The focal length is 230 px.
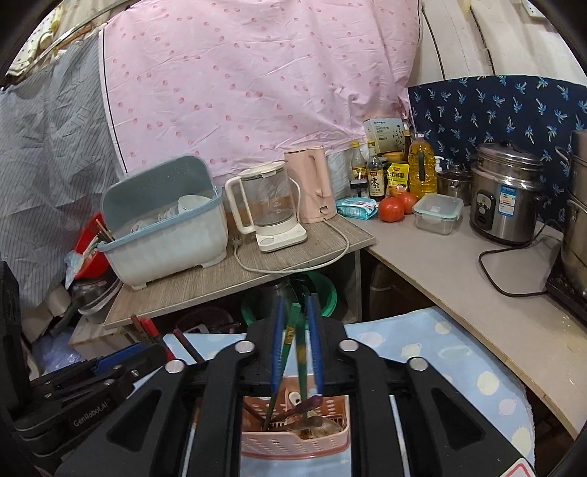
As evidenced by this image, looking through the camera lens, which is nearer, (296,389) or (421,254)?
(296,389)

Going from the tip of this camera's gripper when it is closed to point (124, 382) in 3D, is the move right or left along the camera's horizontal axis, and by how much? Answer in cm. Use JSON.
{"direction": "left", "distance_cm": 10.7}

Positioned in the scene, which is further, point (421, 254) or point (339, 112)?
point (339, 112)

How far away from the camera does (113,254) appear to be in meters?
0.482

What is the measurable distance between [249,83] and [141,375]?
2.832 ft

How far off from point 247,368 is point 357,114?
106.6 centimetres

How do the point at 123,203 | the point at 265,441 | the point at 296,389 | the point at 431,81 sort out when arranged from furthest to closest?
the point at 431,81 > the point at 123,203 > the point at 296,389 > the point at 265,441

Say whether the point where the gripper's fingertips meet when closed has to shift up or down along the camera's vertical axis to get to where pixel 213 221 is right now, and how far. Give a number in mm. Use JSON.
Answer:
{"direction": "up", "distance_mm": 103}

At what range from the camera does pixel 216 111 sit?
65.9 centimetres

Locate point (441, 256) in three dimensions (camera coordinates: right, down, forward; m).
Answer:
(0.369, 0.024, 0.490)

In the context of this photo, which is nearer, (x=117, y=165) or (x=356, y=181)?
(x=117, y=165)

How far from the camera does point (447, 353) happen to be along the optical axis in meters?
0.301

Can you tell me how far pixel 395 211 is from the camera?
2.249 ft

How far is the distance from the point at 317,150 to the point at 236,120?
1.093 ft

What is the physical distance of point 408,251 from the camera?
1.794 feet

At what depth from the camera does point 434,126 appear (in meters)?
0.807

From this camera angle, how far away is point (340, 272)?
780 millimetres

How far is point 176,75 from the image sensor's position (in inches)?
21.37

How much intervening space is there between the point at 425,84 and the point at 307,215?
84.2 centimetres

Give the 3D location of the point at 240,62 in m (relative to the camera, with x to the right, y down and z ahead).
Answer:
(-0.195, -0.661, 0.597)

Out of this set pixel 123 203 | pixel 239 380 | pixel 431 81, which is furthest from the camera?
pixel 431 81

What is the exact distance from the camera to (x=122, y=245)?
0.480 m

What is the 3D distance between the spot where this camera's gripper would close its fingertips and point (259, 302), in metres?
0.669

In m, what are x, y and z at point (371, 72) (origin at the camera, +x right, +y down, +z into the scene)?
(0.333, -0.761, 0.737)

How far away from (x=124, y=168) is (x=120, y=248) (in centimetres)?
35.6

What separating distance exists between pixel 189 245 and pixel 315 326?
55.0 centimetres

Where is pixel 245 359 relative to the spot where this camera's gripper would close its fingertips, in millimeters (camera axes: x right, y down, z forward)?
(-18, 2, -59)
